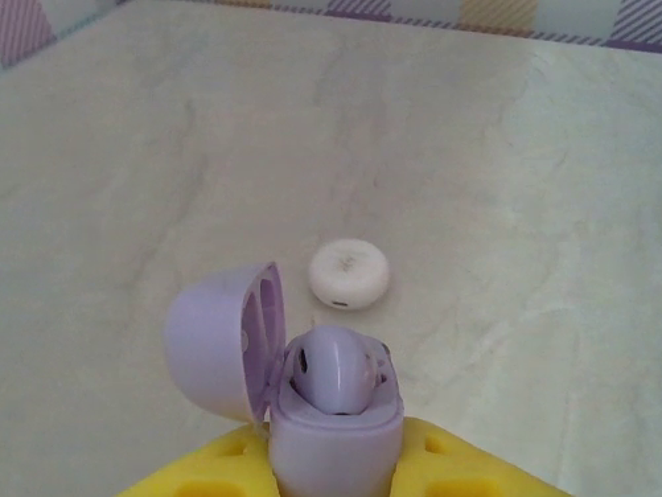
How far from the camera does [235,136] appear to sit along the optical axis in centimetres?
45.6

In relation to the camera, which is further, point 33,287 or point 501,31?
point 501,31

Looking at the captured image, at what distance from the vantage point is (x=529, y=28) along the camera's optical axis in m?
0.625

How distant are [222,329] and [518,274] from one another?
0.287 meters

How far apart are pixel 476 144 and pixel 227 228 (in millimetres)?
215

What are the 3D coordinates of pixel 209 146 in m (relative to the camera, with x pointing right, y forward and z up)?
(-0.104, 0.447, 0.088)

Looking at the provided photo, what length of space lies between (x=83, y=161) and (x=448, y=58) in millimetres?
372

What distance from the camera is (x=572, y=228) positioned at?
13.87 inches

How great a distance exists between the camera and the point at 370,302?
0.302m

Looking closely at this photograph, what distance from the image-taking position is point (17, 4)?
0.617 metres

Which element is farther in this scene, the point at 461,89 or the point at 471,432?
the point at 461,89

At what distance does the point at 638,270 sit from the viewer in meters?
0.322

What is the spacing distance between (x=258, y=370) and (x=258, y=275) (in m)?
0.015

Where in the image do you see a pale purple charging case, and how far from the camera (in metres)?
(332, 467), 0.068 metres

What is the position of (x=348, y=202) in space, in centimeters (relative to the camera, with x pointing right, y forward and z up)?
(1.3, 38.2, 3.3)

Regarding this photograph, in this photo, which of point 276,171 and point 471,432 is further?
point 276,171

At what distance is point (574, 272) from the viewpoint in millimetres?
323

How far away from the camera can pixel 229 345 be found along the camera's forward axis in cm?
6.8

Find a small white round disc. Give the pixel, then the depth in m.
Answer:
(349, 276), 0.302 m
